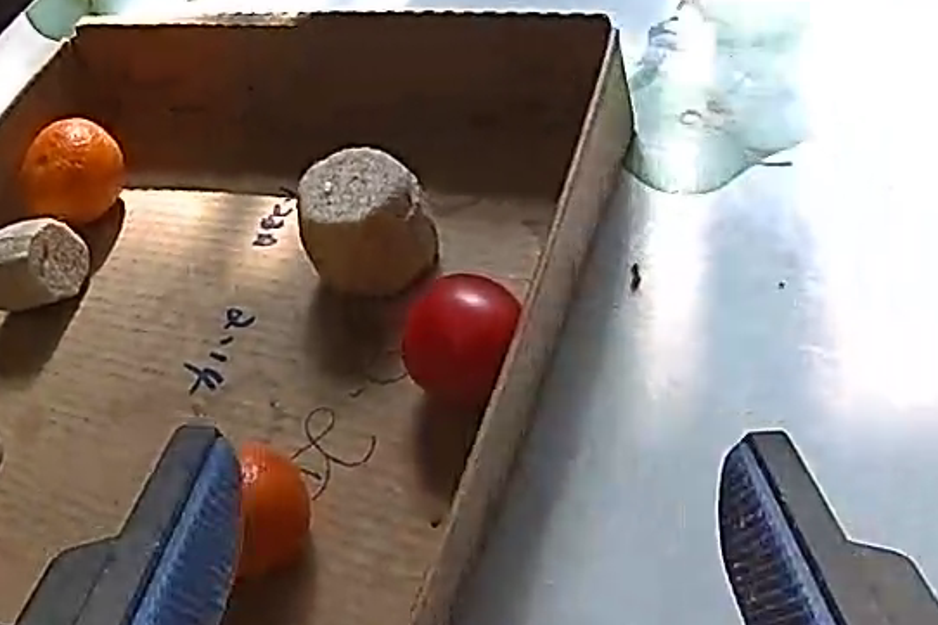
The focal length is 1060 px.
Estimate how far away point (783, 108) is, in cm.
27.7
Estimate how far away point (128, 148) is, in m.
0.35
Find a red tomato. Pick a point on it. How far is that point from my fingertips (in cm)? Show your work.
Where the fingertips would meet: pixel (483, 465), depth ≈ 12.9 cm
Red tomato: pixel (457, 333), depth ≈ 22.5 cm
Forward = object depth - fingertip depth = 22.5 - 12.9 = 9.6 cm
Right of the fingertips ≈ -0.5 cm
Down from the fingertips ≈ -0.2 cm
Straight-line distance = √(forward² + right² + down²) = √(9.6² + (-0.5)² + (-0.2)²) = 9.6 cm
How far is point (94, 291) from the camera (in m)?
0.30
